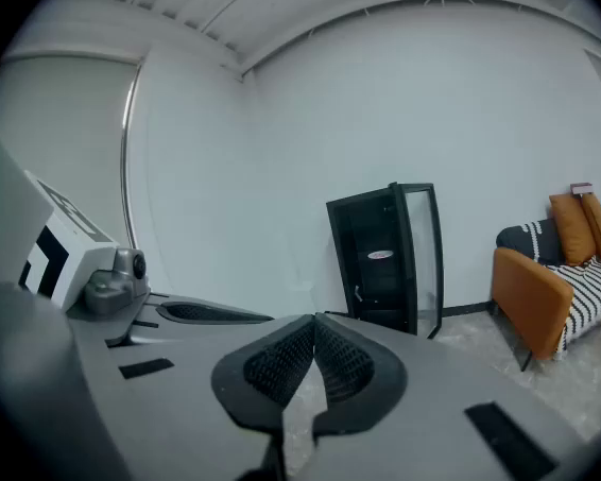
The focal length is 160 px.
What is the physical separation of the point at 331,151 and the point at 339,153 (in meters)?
0.07

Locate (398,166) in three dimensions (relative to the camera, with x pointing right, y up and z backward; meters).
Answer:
(0.687, 0.523, -0.943)

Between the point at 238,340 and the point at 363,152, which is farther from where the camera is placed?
the point at 363,152

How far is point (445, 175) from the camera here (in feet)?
2.59

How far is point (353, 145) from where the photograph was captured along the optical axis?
1.06 meters

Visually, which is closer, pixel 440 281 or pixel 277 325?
pixel 277 325

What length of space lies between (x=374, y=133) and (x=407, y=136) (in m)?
0.24

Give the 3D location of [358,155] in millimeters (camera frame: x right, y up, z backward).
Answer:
(430, 640, -1066)

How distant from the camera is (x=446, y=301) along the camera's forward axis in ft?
3.11

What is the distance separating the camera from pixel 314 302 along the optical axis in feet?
5.04

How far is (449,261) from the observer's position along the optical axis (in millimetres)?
891

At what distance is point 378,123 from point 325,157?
0.49 meters

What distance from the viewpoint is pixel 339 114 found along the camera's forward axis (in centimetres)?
104.6

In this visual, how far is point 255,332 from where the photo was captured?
0.258 ft

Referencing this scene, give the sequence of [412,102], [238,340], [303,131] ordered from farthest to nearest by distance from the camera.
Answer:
[303,131]
[412,102]
[238,340]

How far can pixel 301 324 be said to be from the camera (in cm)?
9.6

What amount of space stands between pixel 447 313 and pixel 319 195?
1474mm

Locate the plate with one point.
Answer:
(378, 254)
